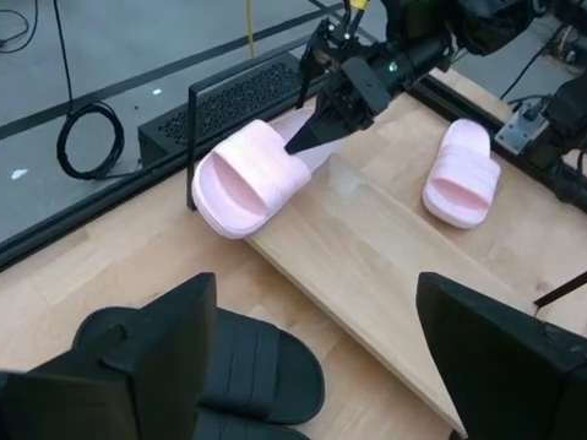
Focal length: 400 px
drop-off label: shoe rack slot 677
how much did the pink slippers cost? the photo doesn't show a price, so i can't tell what they cost.
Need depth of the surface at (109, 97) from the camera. approx. 6.3 feet
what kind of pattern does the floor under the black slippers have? light wood grain
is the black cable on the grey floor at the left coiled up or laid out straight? part of it is coiled up in a loop.
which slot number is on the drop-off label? slot 677
